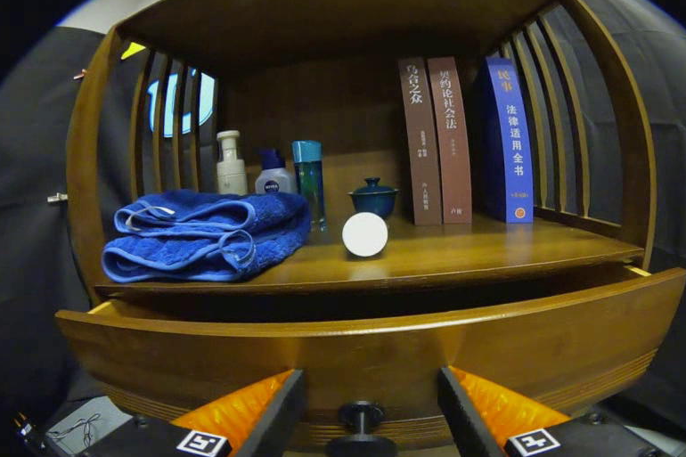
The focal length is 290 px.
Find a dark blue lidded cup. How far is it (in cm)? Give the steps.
Position in the image: (373, 196)
Edge pixels: (351, 191), (395, 201)
Size in pixels = √((395 - 351)² + (201 - 191)²) = 45 px
Actual size ≈ 6.3 cm
Depth = focal length · actual size / size in pixels = 290 · 6.3 / 45 = 40.6 cm
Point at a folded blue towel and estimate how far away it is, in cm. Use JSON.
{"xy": [206, 232], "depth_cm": 19.8}
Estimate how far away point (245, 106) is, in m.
0.448
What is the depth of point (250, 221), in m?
0.211
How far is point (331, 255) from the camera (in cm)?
25.4
